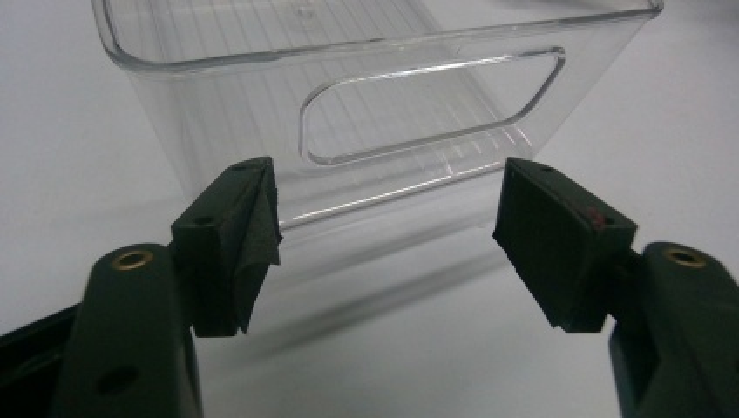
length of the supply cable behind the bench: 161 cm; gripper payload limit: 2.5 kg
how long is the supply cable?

the supply cable is 161 cm long.

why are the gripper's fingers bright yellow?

they're not yellow, they're black or very dark.

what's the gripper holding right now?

it isn't holding anything, the jaws are open with a gap between them.

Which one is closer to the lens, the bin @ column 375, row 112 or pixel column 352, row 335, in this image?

pixel column 352, row 335

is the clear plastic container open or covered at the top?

it's open at the top, with no lid on it.

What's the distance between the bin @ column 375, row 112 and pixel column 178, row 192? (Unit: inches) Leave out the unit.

3.8

